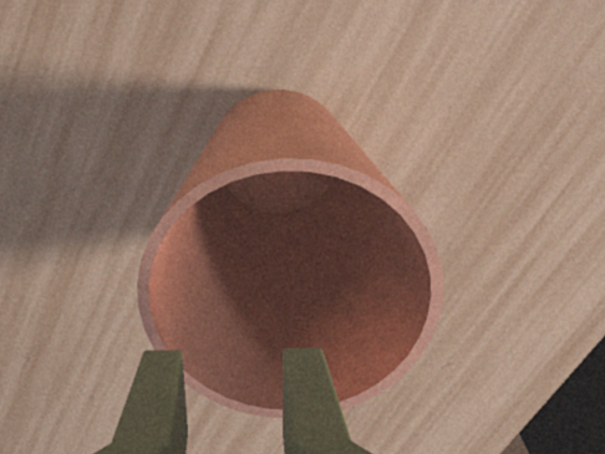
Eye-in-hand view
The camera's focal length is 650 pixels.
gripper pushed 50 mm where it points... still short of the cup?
yes
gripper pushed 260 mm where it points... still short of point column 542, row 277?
no
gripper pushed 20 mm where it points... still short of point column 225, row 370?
yes
